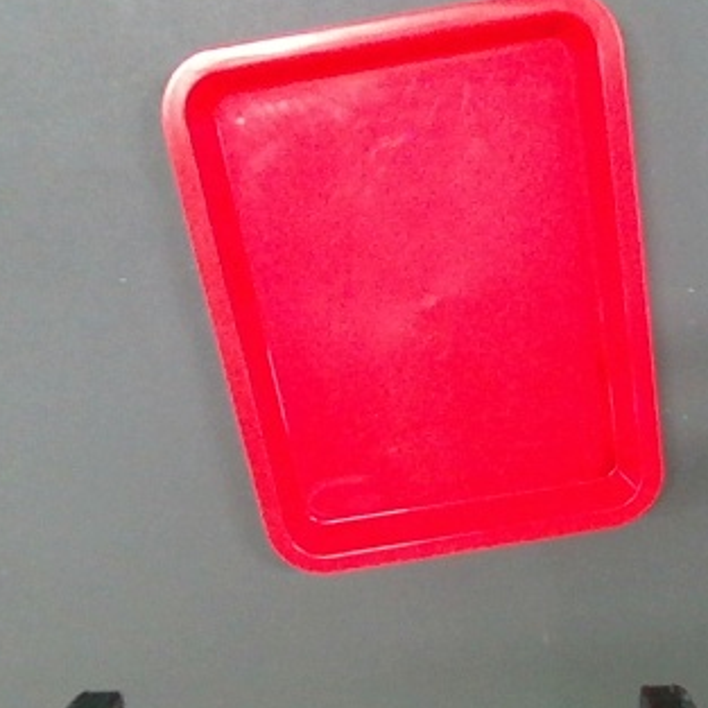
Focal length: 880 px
The width of the red tray is two hundred sixty-seven millimetres.
The distance between the lens and the red tray is five hundred forty-four millimetres.
